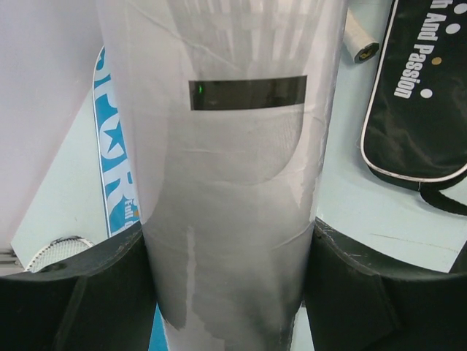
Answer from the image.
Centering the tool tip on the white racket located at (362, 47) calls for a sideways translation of six inches to the right.
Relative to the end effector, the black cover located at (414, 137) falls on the right.
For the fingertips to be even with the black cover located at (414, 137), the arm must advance five inches.
